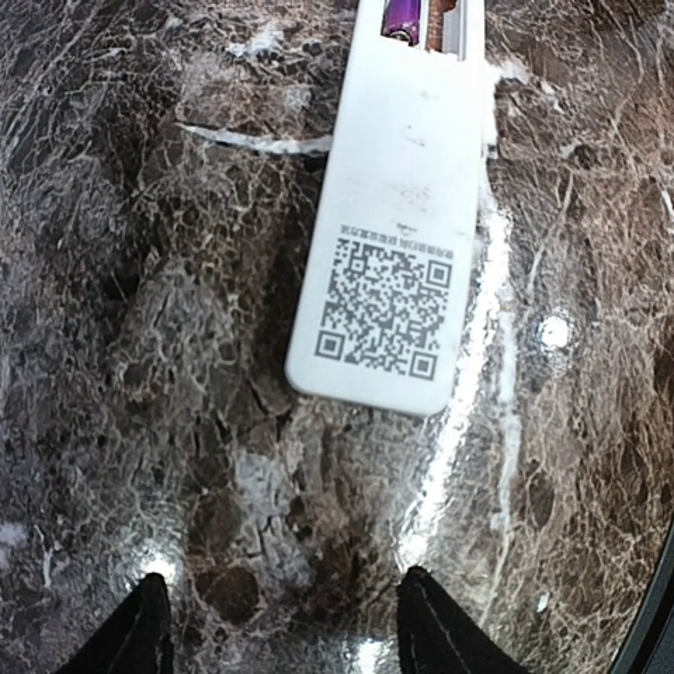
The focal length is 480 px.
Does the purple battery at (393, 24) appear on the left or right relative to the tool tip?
Right!
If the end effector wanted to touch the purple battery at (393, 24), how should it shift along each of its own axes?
0.028m to the right, 0.119m up, 0.067m forward
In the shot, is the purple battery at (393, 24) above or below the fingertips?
Above
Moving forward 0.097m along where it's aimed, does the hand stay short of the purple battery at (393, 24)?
no
